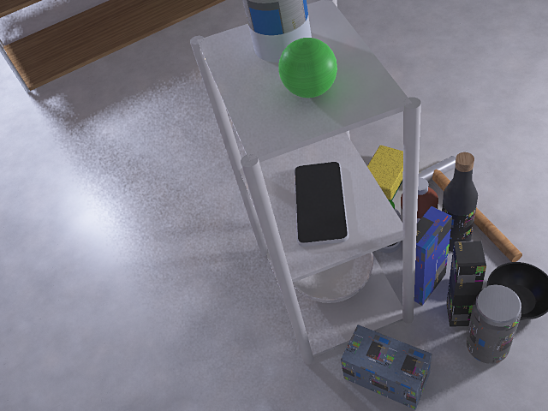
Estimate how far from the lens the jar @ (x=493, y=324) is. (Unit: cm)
84.3 centimeters.
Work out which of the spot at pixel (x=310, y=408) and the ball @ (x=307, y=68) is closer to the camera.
The ball @ (x=307, y=68).
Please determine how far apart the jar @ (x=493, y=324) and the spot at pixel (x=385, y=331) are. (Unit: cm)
22.1 centimeters.
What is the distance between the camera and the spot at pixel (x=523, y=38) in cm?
145.8 centimeters.
